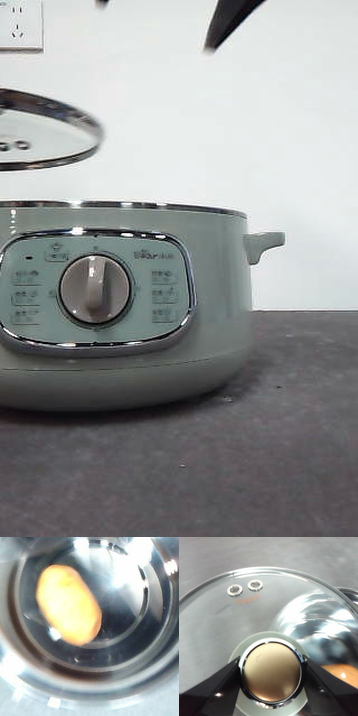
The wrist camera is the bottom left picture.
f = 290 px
**Question:** Do you know how wide the potato at (68, 613) is in centimeters? Use a full sentence.
**Answer:** The width across the potato at (68, 613) works out to 5.4 cm.

**Question:** How long is the potato at (68, 613) in reality in centimeters? Use a full sentence.
**Answer:** The longest measurement of the potato at (68, 613) is around 9.1 cm.

**Question:** the depth at the potato at (68, 613) in centimeters? Use a full sentence.
**Answer:** The distance from the camera to the potato at (68, 613) is 28.1 cm.

